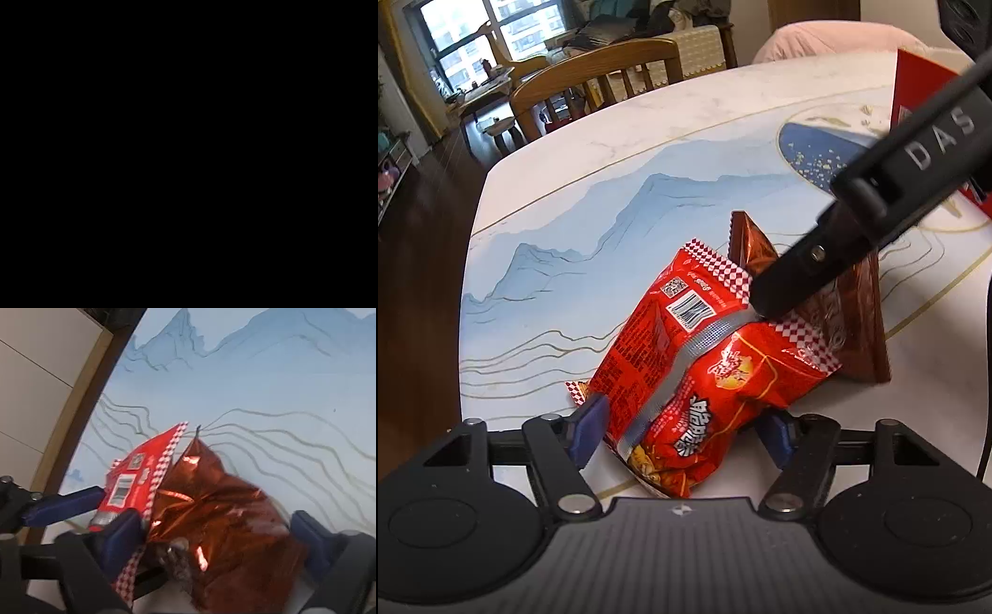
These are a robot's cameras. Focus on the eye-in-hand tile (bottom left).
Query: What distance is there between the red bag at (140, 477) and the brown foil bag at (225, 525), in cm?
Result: 5.3
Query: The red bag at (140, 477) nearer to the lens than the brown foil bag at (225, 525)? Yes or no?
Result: No.
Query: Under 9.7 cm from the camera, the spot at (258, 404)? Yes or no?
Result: No.
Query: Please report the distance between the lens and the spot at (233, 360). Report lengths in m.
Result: 0.249
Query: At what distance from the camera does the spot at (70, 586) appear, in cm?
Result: 7.0
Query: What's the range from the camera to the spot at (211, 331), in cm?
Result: 27.8
